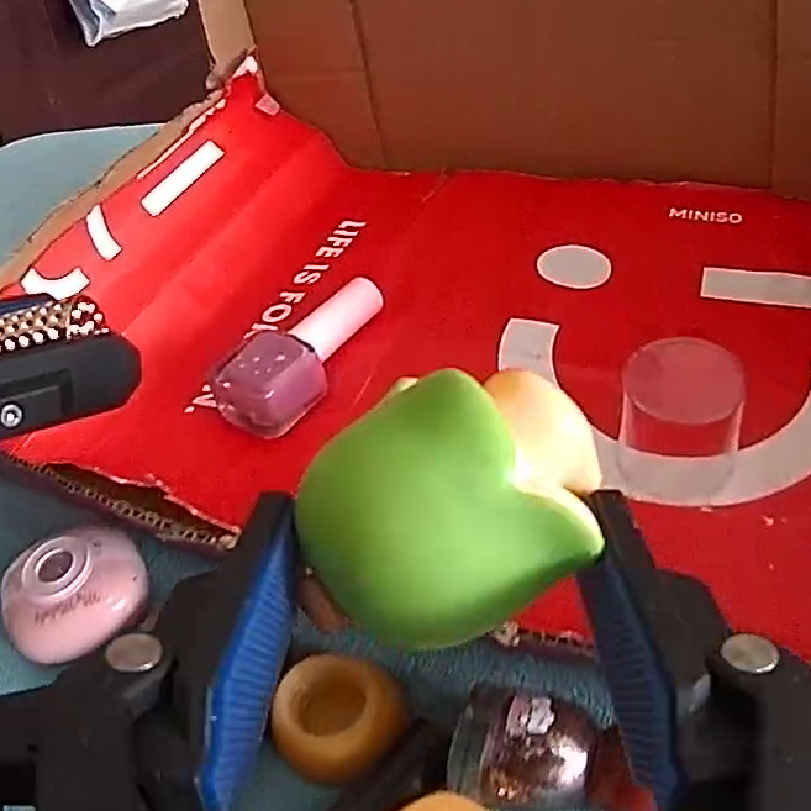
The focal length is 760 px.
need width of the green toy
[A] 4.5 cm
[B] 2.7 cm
[A]
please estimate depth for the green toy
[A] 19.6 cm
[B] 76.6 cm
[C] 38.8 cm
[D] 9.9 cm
[D]
